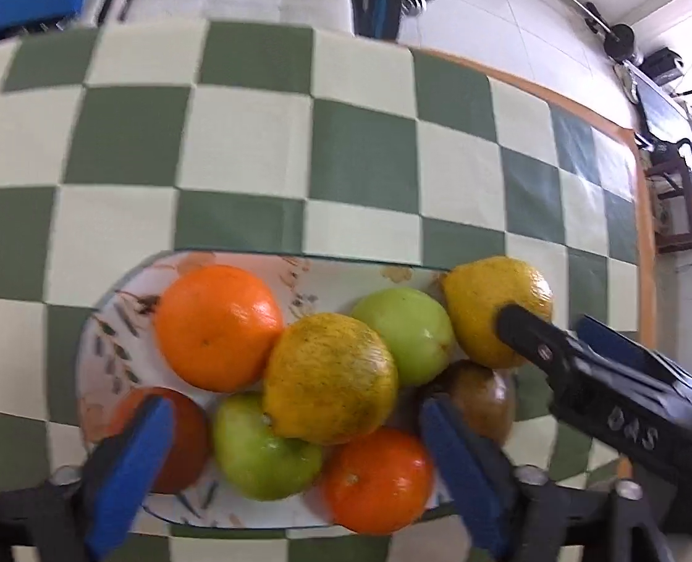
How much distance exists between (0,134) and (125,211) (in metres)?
0.12

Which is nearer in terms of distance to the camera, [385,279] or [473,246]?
[385,279]

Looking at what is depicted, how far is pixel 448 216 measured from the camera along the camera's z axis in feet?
0.85

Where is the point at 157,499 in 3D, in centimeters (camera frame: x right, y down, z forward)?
(-10.1, 12.2, 16.5)

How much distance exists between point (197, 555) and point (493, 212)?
1.068 feet

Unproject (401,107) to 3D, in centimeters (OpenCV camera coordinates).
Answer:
(4.4, -12.6, 25.5)

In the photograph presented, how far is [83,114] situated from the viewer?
184mm

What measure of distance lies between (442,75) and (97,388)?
12.89 inches

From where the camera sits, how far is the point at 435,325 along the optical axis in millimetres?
178

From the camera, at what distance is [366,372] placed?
0.456 feet

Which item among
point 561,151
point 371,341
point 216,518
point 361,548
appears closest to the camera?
point 371,341

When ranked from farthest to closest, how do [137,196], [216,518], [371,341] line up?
[137,196], [216,518], [371,341]

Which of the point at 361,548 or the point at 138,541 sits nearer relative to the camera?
the point at 138,541

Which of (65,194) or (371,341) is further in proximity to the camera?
(65,194)

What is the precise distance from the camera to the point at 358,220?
0.24 m

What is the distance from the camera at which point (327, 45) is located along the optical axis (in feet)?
0.79

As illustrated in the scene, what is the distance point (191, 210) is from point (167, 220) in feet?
0.05

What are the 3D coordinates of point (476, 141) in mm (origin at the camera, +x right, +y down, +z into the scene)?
(106, -110, 275)

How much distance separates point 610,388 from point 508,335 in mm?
57

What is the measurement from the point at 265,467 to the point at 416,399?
0.10 metres

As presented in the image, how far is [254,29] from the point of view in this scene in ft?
0.74

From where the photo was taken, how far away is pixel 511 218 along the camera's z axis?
280 mm

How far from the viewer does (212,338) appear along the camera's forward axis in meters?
0.15
